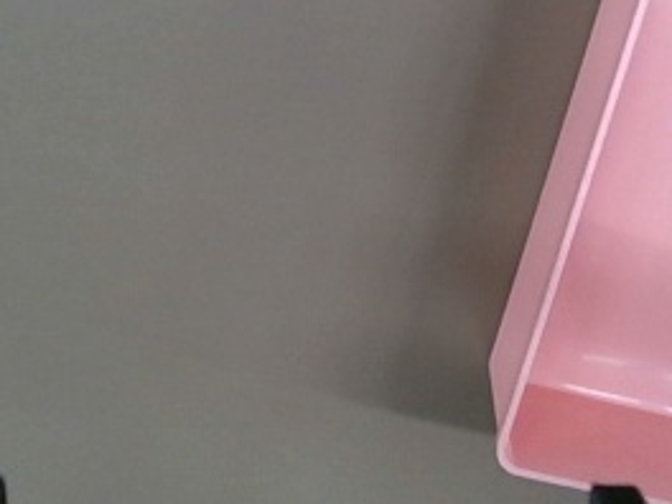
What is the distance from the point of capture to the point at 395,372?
0.626m

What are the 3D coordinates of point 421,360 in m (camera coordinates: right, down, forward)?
(0.053, 0.066, 0.623)

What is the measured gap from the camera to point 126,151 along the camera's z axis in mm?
582

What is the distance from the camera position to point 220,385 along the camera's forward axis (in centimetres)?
62.9

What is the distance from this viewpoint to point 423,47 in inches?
22.10

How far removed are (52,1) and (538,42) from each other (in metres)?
0.280

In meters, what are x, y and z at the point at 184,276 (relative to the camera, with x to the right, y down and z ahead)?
(-0.091, 0.014, 0.606)

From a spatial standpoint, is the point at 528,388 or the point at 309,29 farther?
the point at 528,388

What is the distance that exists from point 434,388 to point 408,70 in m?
0.201

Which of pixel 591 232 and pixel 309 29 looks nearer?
pixel 309 29

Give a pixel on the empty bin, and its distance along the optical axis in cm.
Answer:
(571,220), 49.5 cm

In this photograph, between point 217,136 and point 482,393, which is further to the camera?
point 482,393

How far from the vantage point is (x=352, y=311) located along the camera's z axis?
61.3 centimetres

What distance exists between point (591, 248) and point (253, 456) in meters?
0.250

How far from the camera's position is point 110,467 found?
0.647m

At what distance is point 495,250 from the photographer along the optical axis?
0.600 metres

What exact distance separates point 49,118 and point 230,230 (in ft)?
0.407

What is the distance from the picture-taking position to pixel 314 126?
0.576 meters
